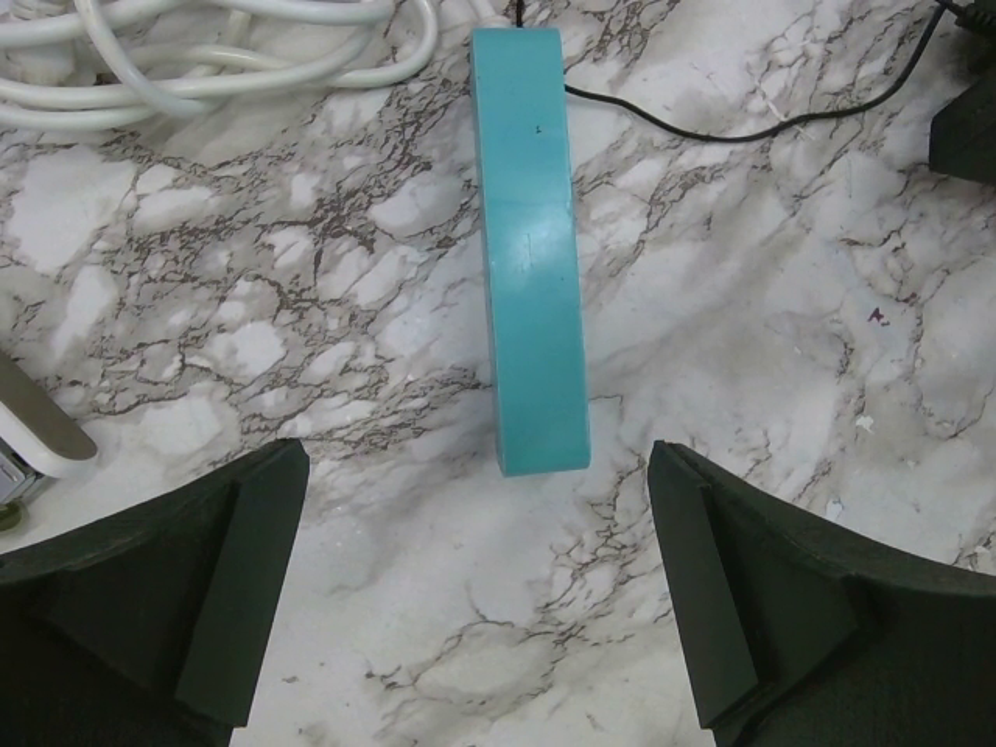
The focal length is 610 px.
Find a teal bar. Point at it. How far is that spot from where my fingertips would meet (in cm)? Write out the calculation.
Where the fingertips would meet: at (475, 458), depth ≈ 14.9 cm
Teal bar: at (534, 249), depth ≈ 20.9 cm
Ahead = object depth - fingertip depth = 20.9 - 14.9 = 6.0 cm
Right of the fingertips ≈ 1.7 cm
Down from the fingertips ≈ -6.4 cm
Total distance = sqrt(ahead^2 + right^2 + down^2) = sqrt(6.0^2 + 1.7^2 + (-6.4)^2) = 8.9 cm
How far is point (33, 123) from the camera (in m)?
0.215
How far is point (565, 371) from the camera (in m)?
0.210
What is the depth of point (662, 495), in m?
0.139
